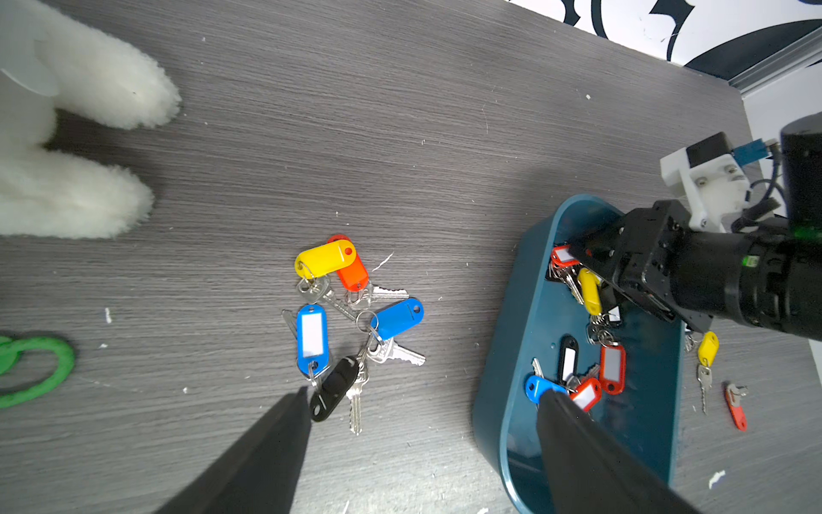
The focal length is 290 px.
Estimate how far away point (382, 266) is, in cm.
25.6
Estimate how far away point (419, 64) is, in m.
0.317
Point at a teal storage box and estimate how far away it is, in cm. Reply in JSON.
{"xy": [652, 411], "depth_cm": 26.0}
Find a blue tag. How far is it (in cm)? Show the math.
Position in the image: (400, 316)
Endpoints: (377, 328), (422, 306)
Size in pixels = sqrt((422 - 377)**2 + (328 - 306)**2) = 50 px
Physical size ~ 4.4 cm
Distance from the camera = focal length * physical size / size in pixels = 290 * 4.4 / 50 = 25.5 cm
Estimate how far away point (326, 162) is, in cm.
25.9
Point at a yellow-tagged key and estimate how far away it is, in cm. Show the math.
Position in the image: (329, 258)
Endpoints: (295, 269), (355, 249)
Size in pixels = sqrt((355 - 295)**2 + (269 - 249)**2) = 63 px
Physical size ~ 5.0 cm
Distance from the camera = focal length * physical size / size in pixels = 290 * 5.0 / 63 = 23.0 cm
